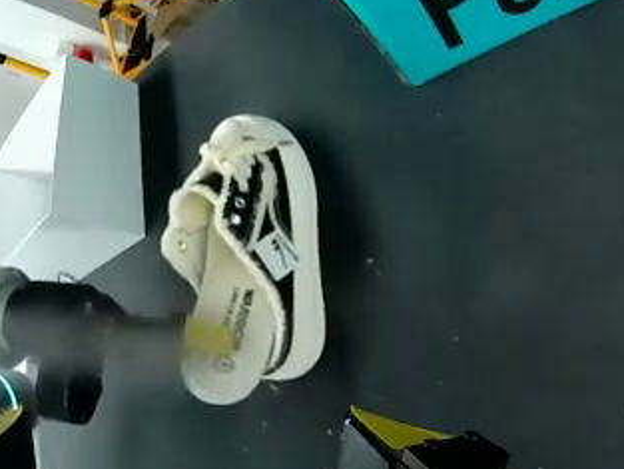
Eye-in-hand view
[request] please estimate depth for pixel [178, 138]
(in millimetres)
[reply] That's 535 mm.
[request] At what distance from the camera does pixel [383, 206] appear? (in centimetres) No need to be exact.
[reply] Maybe 35 cm.
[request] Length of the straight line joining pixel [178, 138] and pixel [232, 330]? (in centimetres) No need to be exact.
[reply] About 33 cm apart.
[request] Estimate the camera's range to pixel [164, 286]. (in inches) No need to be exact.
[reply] It's about 19 in away.
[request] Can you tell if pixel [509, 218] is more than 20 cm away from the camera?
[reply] yes
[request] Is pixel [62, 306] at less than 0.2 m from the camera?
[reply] no
